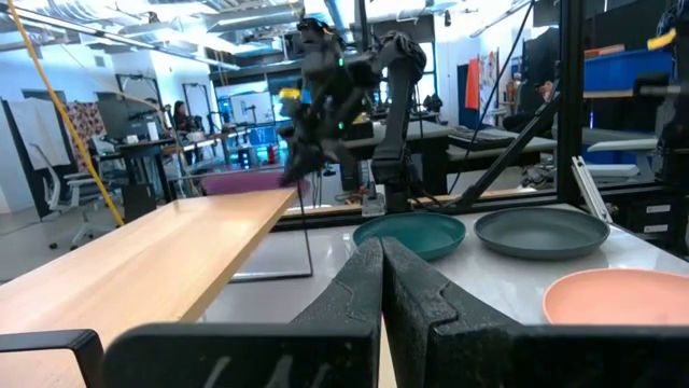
The spot at <16, 64> lies at roughly 4.71m from the camera.
Seen from the camera, the spot at <47, 239> lies at a depth of 3.87m.
Straight-line distance, the spot at <16, 64> to the spot at <56, 185>: 2.53m.
Of the spot at <56, 185> and the spot at <286, 40>, the one farther from the camera is the spot at <286, 40>.
Looking through the camera, the spot at <264, 342> is about 0.03m away.
In the comparison between the spot at <138, 286> and the spot at <566, 274>, the closer to the camera is the spot at <138, 286>.
